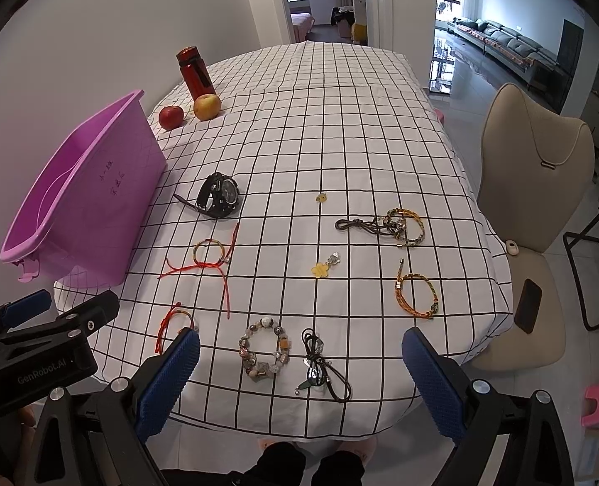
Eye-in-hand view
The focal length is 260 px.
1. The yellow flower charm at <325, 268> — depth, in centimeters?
Approximately 31.1 centimeters.
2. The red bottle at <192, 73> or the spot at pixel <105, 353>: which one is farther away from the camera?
The red bottle at <192, 73>.
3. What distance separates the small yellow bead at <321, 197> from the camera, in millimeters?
Approximately 367 millimeters.
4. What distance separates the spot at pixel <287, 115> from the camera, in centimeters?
Approximately 51.9 centimeters.
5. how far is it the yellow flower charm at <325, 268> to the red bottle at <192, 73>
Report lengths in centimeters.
Approximately 68.2 centimeters.
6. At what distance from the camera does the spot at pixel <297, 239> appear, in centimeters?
Approximately 34.1 centimeters.
